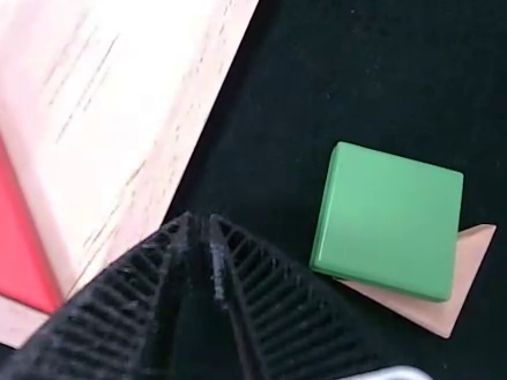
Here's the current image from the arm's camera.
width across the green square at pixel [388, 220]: 36 millimetres
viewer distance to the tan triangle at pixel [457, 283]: 143 millimetres
